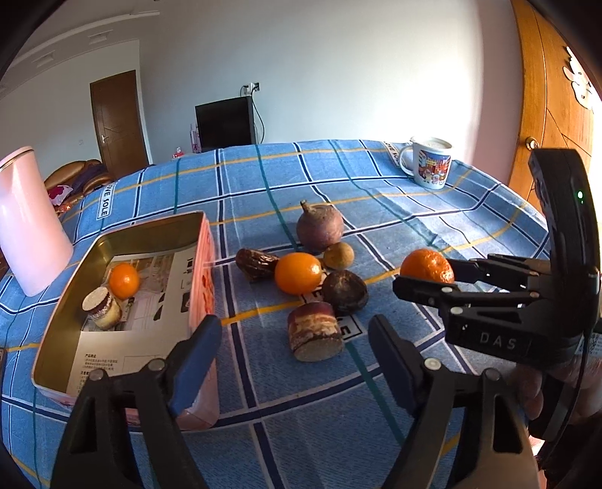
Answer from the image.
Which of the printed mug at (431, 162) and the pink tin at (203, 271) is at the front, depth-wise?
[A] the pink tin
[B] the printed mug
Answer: [A]
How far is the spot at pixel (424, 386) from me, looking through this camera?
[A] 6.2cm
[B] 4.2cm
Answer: [A]
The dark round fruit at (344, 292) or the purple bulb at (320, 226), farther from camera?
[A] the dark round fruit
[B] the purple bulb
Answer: [B]
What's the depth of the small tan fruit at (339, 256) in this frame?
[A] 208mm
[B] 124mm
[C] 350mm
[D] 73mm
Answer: [A]
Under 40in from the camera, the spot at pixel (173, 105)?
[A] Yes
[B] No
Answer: [B]
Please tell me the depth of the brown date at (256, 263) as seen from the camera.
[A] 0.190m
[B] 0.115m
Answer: [A]
